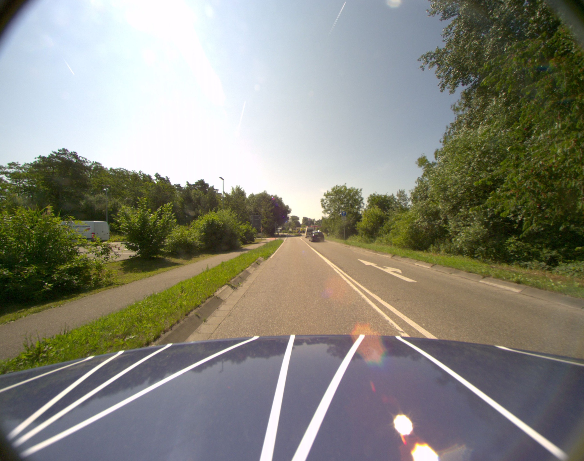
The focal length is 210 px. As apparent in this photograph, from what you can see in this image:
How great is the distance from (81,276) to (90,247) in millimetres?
1080

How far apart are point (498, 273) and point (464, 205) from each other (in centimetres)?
639

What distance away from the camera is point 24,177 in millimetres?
45590

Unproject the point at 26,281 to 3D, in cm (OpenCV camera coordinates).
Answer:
(-706, 128, 543)

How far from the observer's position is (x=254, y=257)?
473 inches

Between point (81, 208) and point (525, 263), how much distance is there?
63732mm

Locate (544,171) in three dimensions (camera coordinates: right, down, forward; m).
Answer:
(6.45, -1.58, 5.26)

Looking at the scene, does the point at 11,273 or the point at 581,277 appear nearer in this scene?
the point at 11,273

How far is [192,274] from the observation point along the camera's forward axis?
29.3ft

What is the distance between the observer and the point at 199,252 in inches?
684

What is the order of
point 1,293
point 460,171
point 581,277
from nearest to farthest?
point 1,293
point 581,277
point 460,171

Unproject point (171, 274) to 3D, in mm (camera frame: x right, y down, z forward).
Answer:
(-5341, 1841, 9002)

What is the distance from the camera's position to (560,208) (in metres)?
5.29

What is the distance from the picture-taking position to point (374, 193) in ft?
129

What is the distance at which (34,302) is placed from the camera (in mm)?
5522

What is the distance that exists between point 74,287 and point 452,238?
16.1 meters

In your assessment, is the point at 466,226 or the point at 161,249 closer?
the point at 466,226

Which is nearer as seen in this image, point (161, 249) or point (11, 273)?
point (11, 273)

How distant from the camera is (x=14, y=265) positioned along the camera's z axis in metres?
6.03

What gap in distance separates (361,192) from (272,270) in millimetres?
34635

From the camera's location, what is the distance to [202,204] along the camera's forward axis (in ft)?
172

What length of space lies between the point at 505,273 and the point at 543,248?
2.78 metres

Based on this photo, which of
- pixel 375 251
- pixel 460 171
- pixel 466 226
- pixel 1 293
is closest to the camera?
pixel 1 293
